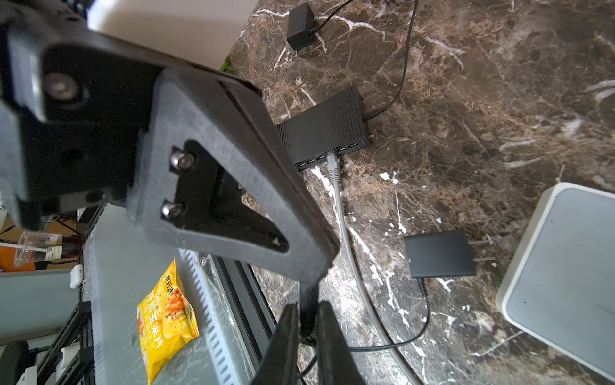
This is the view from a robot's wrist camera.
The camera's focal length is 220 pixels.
After rotating the image 180 degrees, is the adapter located at (439,255) on the left or right of the grey plug located at (332,164)?
left

If x runs from the photo's left edge rightward, is the grey plug located at (332,164)'s x minus the adapter located at (439,255)'s x positive?
no

If a photographer sorted just the black switch located at (324,125) and the adapter located at (439,255) into near and far layers, would the black switch located at (324,125) go in the foreground or the background?
the background

If someone denied that the black switch located at (324,125) is farther from the camera than the adapter located at (439,255), would they be right or wrong?
wrong

